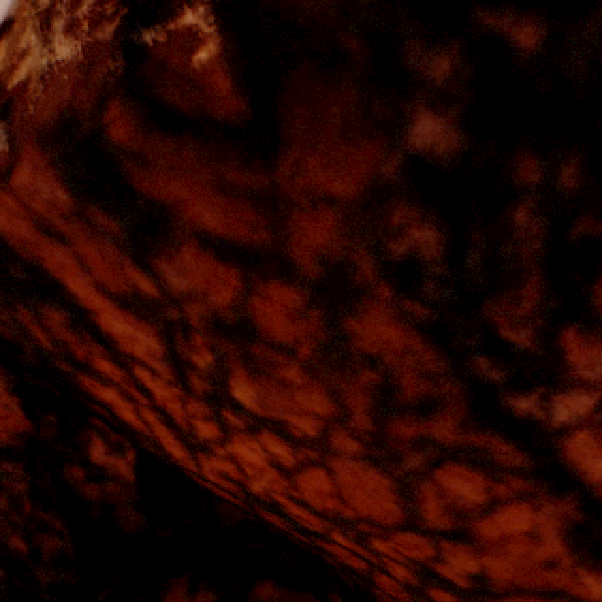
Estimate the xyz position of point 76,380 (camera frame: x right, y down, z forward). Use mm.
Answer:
(-1519, 578, 4175)

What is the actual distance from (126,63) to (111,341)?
1.64 meters

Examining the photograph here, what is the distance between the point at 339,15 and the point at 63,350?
8.90 ft

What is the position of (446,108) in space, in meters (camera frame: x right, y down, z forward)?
(0.49, -0.62, 2.11)

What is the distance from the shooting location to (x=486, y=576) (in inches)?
114

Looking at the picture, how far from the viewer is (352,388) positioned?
8.39 ft

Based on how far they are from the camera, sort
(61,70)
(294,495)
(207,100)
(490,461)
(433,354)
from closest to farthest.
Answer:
(207,100) < (433,354) < (490,461) < (61,70) < (294,495)

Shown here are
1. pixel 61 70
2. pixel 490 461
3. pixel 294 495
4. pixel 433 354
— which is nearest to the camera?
pixel 433 354

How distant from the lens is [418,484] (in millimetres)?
2711

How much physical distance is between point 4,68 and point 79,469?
9.62 ft

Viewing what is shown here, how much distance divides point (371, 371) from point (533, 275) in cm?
74

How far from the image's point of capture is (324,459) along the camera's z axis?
121 inches

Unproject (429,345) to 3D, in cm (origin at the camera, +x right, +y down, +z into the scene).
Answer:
(52, 19, 238)

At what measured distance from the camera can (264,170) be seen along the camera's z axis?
7.39 feet

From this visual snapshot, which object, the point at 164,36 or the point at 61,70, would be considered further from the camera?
the point at 61,70

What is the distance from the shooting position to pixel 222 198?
232 centimetres

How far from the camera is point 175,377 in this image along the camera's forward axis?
11.1 feet

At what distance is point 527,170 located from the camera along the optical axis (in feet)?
6.92

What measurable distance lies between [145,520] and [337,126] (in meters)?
3.91

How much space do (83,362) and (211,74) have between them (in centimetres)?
231

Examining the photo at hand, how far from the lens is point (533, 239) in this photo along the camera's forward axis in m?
2.16

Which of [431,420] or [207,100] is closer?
[207,100]

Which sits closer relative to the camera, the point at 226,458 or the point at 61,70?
the point at 61,70
